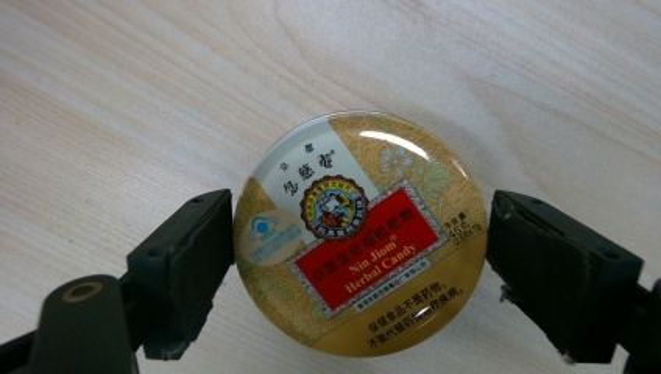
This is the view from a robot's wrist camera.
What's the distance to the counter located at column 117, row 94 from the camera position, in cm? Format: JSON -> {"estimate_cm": 11.2}
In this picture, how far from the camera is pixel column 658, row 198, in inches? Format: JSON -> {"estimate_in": 4.3}
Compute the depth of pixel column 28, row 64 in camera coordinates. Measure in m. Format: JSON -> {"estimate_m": 0.112}
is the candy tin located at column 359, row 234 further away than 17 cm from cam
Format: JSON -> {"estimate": false}
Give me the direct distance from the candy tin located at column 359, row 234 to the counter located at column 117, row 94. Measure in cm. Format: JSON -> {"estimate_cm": 9.2}
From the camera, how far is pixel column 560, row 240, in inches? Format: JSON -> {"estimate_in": 2.5}
